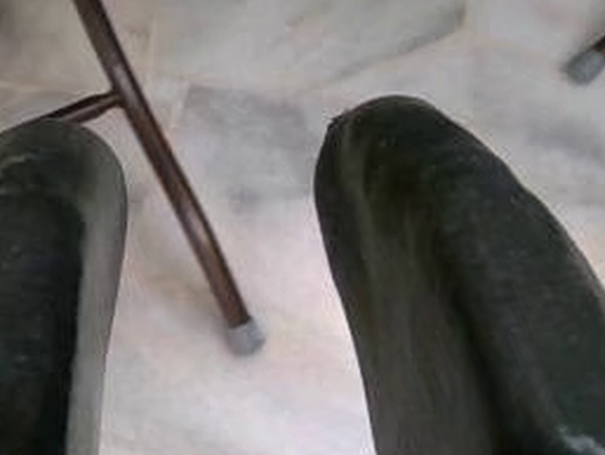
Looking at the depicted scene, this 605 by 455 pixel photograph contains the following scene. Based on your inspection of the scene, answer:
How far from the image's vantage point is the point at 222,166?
0.881 metres

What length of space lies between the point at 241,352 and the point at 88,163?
2.320 ft

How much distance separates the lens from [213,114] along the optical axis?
2.995ft

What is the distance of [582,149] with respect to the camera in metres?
0.879

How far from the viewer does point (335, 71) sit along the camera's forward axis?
36.73 inches

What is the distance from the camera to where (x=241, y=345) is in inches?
30.52

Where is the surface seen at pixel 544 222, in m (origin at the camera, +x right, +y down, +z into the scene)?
(0.018, 0.000, 0.075)

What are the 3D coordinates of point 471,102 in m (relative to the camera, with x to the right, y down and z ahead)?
(0.156, -0.115, 0.907)

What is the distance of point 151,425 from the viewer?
2.476ft

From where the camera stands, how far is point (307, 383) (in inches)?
30.31

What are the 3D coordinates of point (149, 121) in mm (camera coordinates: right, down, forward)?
(-116, -79, 704)

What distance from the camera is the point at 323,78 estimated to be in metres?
0.930

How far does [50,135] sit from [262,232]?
755 millimetres

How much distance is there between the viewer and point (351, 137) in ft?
0.307
